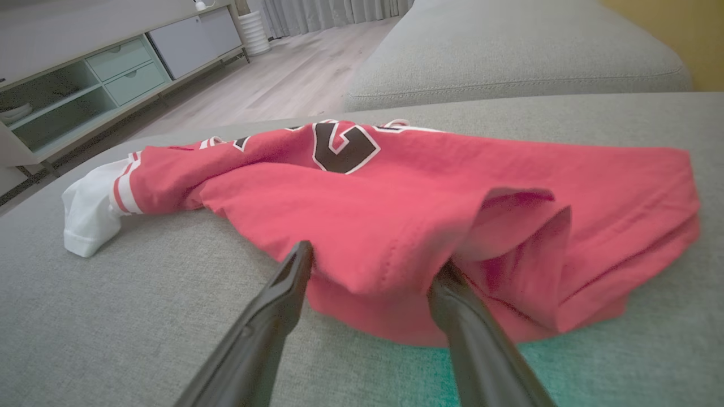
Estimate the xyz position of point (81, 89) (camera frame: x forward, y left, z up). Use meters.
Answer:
(1.551, 1.652, 0.806)

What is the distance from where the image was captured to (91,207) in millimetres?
207

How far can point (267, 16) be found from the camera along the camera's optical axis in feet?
10.89

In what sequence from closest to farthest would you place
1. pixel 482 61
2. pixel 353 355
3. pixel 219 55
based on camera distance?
pixel 353 355 < pixel 482 61 < pixel 219 55

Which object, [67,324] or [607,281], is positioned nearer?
[607,281]

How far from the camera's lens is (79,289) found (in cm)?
19.3

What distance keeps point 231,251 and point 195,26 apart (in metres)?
2.76

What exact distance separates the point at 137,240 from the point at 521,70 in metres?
0.52

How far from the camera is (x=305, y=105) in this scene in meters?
1.48

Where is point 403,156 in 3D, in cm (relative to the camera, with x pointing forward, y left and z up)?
(18.5, -2.7, 4.6)

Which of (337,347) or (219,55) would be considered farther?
(219,55)

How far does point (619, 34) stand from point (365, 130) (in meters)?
0.52

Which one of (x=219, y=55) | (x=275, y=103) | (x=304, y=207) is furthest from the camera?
(x=219, y=55)

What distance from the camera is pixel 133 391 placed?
0.13m

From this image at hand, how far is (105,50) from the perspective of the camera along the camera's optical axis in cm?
157.1

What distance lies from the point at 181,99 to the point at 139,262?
2.60 m

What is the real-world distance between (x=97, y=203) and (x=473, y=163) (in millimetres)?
272

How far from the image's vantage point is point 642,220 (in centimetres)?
11.5

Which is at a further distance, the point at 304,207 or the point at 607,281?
the point at 304,207

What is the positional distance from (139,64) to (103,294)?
2318 mm

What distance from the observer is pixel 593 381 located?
97 mm

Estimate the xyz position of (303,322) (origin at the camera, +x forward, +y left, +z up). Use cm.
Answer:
(13.6, 2.9, -4.7)

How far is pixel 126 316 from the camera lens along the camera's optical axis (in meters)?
0.16
